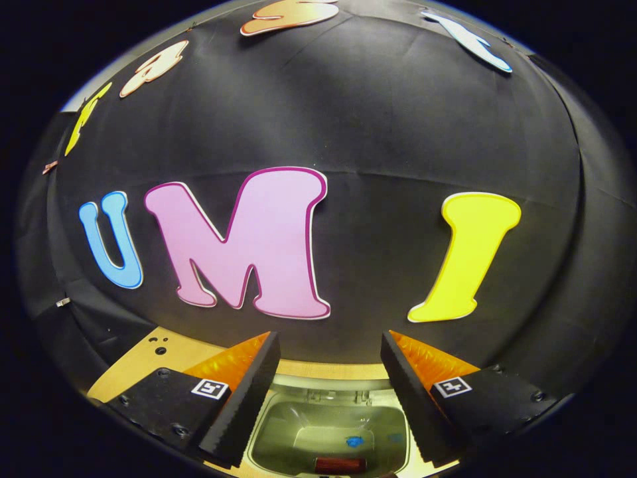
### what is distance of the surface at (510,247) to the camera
270 mm

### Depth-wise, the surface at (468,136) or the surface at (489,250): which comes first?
the surface at (468,136)

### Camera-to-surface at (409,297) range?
341 mm

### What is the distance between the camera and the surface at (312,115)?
244 mm

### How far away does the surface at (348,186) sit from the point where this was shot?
277 mm

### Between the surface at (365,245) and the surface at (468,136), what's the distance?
249 mm

